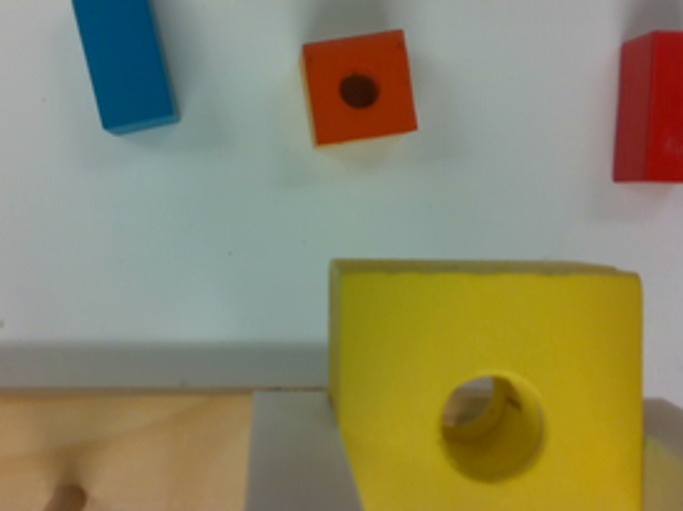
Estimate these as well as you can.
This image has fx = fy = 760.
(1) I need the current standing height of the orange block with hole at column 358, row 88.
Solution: 1.2 in
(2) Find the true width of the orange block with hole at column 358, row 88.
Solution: 1.6 in
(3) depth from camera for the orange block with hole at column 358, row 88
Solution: 12.5 in
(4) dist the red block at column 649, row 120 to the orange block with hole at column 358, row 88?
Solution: 4.6 in
